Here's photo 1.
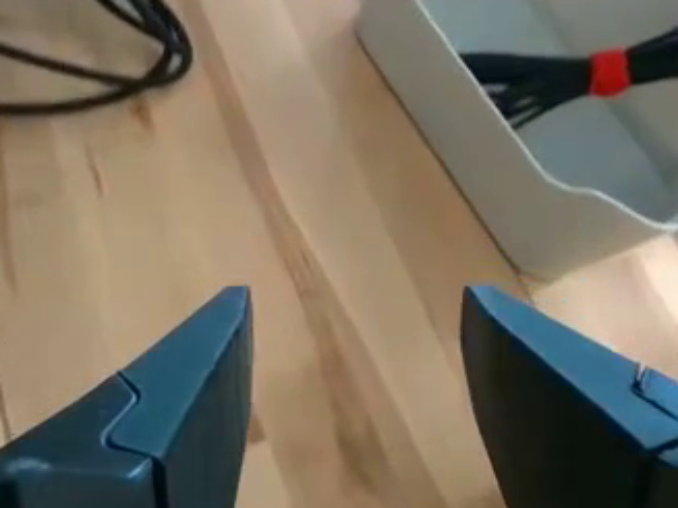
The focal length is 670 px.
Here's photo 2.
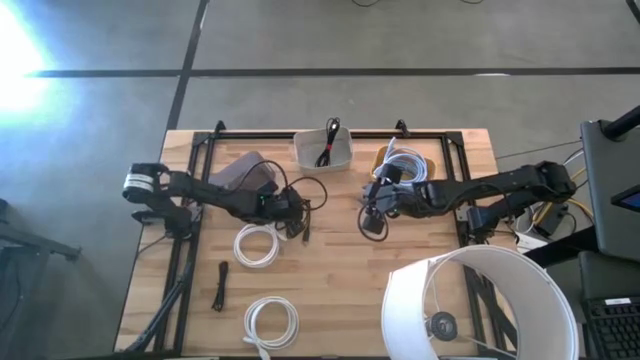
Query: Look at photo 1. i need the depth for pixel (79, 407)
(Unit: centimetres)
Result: 6.7 cm
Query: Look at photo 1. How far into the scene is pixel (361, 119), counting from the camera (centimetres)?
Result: 33.5 cm
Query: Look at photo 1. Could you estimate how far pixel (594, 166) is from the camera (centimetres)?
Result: 36.4 cm
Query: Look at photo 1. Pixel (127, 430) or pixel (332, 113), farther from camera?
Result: Pixel (332, 113)
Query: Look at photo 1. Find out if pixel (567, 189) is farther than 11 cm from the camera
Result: Yes
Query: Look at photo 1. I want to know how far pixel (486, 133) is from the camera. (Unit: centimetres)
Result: 29.4 cm
